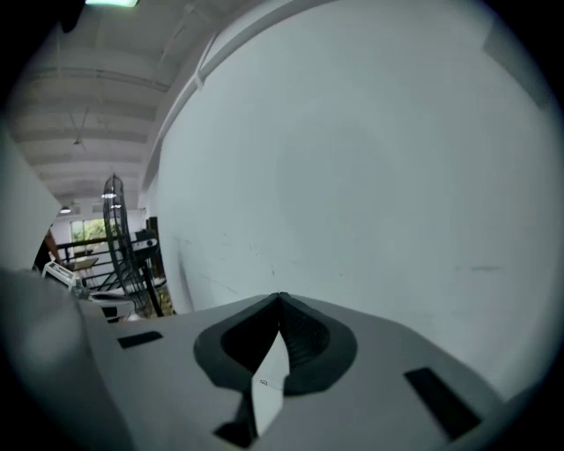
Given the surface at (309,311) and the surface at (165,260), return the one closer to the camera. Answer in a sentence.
Of the surface at (309,311) and the surface at (165,260), the camera is closer to the surface at (309,311).
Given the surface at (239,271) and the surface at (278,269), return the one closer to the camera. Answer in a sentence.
Of the surface at (239,271) and the surface at (278,269), the camera is closer to the surface at (278,269).
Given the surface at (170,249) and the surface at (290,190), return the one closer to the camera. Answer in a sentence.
Of the surface at (170,249) and the surface at (290,190), the camera is closer to the surface at (290,190).
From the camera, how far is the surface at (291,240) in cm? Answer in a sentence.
The estimated depth of the surface at (291,240) from the camera is 29.4 cm.
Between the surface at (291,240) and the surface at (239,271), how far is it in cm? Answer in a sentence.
The distance from the surface at (239,271) to the surface at (291,240) is 22.2 cm.
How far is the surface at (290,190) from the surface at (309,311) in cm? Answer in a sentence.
The distance of the surface at (290,190) from the surface at (309,311) is about 24.6 cm.
